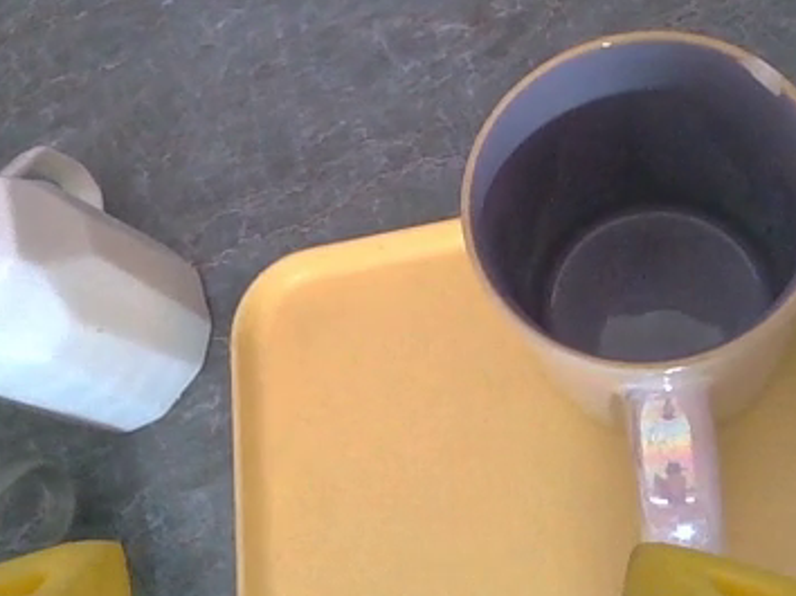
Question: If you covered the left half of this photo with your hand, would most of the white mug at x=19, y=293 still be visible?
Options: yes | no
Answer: no

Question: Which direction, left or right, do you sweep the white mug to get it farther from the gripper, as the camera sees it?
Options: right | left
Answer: left

